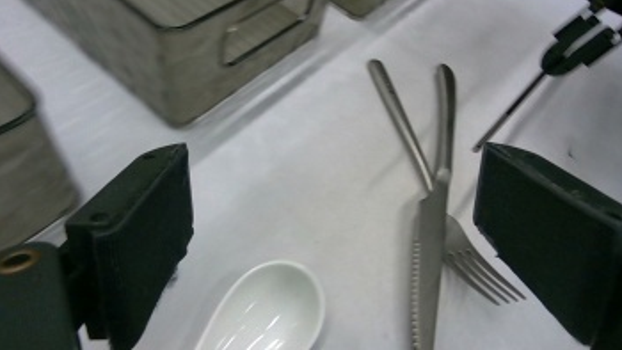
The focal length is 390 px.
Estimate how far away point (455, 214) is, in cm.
23.8
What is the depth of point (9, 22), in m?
0.257
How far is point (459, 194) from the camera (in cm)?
24.7
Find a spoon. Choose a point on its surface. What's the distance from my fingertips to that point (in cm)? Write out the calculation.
Where the fingertips would meet: pixel (336, 162), depth ~ 11.4 cm
Spoon: pixel (265, 315), depth ~ 18.1 cm
Forward = object depth - fingertip depth = 18.1 - 11.4 = 6.7 cm
Right of the fingertips ~ -2.8 cm
Down from the fingertips ~ 7.7 cm
Distance = sqrt(forward**2 + right**2 + down**2) = sqrt(6.7**2 + (-2.8)**2 + 7.7**2) = 10.6 cm
